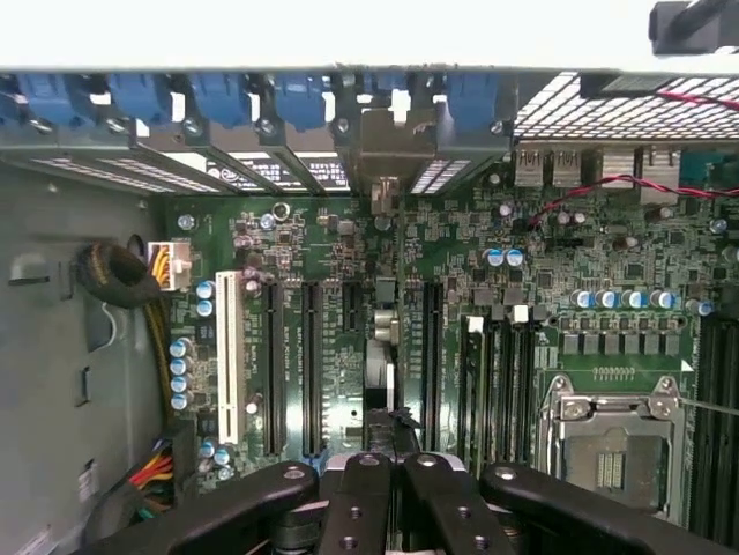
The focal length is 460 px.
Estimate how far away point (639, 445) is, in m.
0.23
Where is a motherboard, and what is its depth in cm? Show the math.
Position in the image: (532, 334)
Opposite edges: (172, 313), (698, 348)
Size in pixels = √((698 - 172)² + (348 - 313)²) = 527 px
Real size ≈ 27.2 cm
Depth = focal length · real size / size in pixels = 460 · 27.2 / 527 = 23.7 cm
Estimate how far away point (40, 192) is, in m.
0.15
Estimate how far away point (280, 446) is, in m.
0.24
